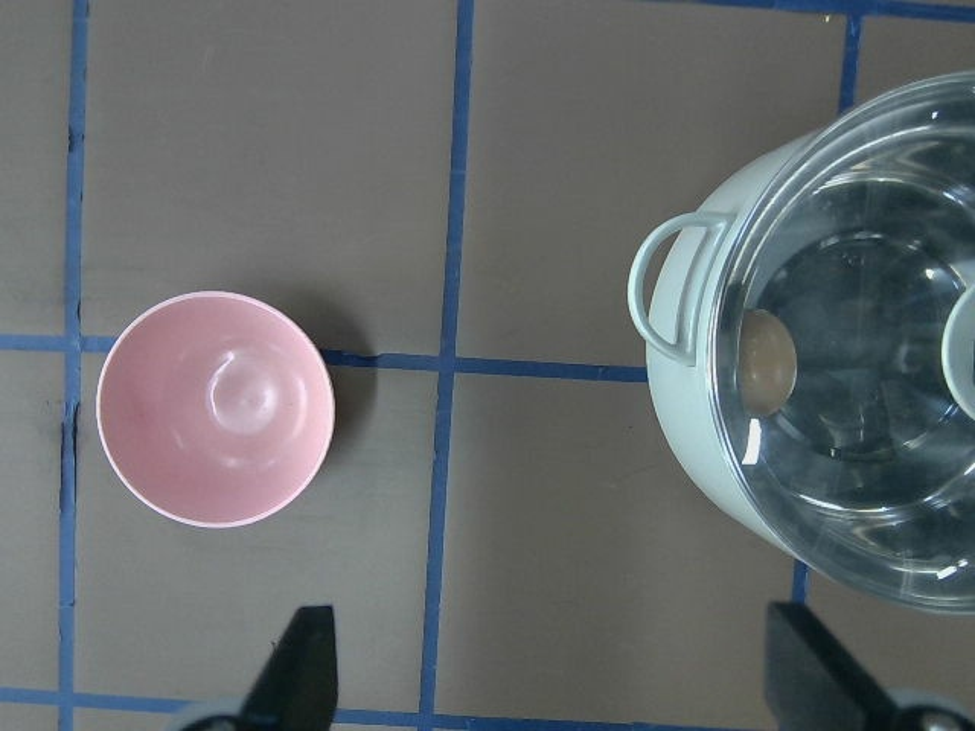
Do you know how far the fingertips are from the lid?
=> 12.9 inches.
